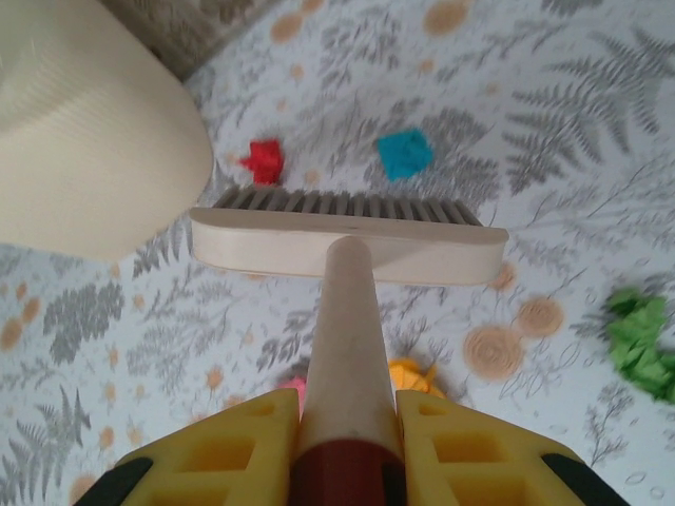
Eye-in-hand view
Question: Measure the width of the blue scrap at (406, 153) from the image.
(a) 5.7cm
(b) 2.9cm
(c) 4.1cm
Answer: (c) 4.1cm

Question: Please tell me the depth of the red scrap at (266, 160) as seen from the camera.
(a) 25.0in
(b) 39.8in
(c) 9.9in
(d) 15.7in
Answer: (d) 15.7in

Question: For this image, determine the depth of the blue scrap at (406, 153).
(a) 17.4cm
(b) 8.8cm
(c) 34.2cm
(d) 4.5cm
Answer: (c) 34.2cm

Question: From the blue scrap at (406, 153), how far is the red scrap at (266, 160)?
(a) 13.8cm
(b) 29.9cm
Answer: (a) 13.8cm

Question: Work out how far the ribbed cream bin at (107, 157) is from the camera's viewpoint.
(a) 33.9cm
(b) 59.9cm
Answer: (a) 33.9cm

